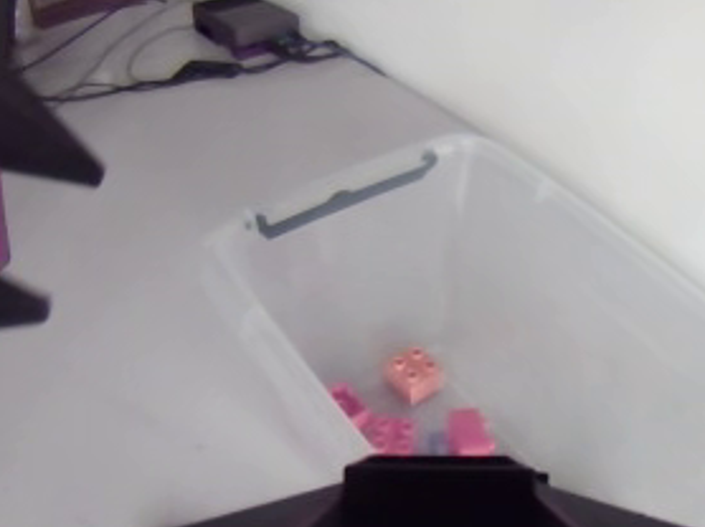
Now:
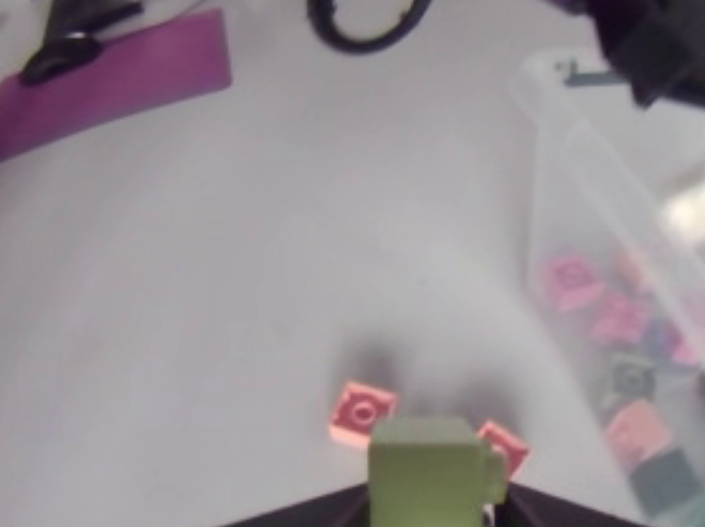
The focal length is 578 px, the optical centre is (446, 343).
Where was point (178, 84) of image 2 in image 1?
out of view
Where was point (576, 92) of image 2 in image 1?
[273, 246]
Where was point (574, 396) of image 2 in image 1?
hidden
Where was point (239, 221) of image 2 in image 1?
[32, 415]
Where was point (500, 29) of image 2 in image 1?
[258, 133]
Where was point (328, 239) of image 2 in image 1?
[111, 418]
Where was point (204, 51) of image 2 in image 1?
out of view
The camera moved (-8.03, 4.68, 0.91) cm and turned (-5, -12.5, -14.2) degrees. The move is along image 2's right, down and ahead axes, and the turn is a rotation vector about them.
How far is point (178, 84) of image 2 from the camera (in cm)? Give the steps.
Match in image 1: out of view, so can't triangulate
Estimated depth ~ 54.7 cm
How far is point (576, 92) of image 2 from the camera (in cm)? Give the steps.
Match in image 1: (273, 246)
Lens distortion: too large to triangulate
Estimated depth ~ 29.8 cm
